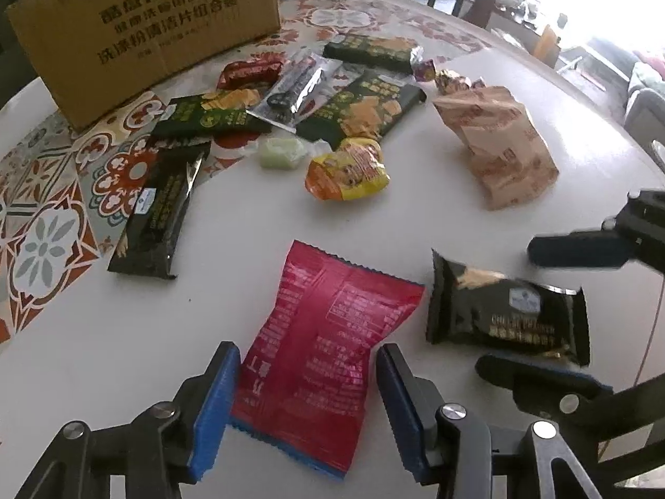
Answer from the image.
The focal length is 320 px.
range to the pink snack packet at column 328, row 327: 11.2 cm
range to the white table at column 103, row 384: 12.6 cm
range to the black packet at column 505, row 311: 12.0 cm
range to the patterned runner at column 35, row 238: 17.3 cm
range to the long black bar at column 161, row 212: 15.4 cm
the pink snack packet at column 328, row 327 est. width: 4.3 cm
